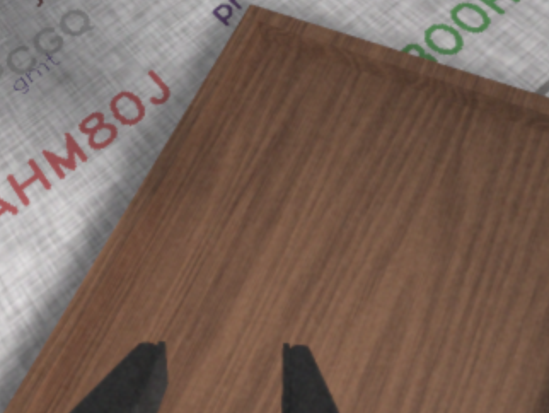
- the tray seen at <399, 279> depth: 0.16 m.
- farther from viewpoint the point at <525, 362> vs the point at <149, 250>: The point at <149, 250>.
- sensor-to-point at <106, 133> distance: 0.20 m.
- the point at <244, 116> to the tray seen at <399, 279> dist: 0.09 m.
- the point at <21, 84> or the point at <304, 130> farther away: The point at <21, 84>.
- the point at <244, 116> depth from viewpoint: 0.19 m.
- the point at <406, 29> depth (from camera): 0.20 m.
